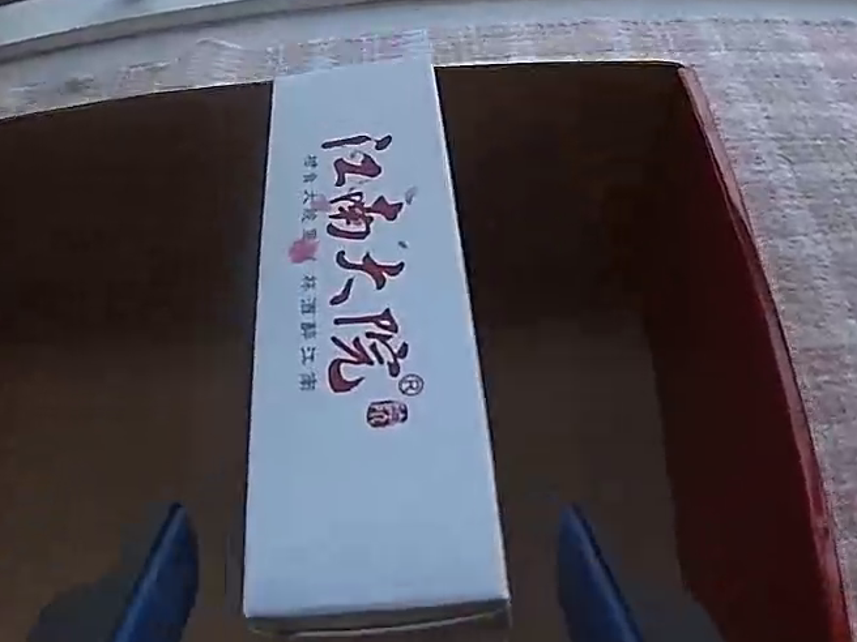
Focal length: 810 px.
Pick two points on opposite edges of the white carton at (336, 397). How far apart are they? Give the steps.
Real size ≈ 3.5 cm
Endpoints: (251, 397), (482, 397)
Size in the image = 482 - 251 = 231 px
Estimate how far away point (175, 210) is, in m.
0.264
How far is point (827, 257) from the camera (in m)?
0.268
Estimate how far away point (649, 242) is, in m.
0.250
